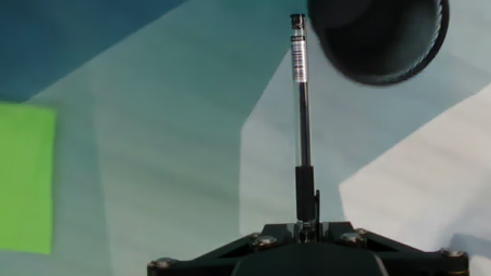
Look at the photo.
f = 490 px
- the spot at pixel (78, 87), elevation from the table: 0.0 cm
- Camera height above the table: 42.0 cm
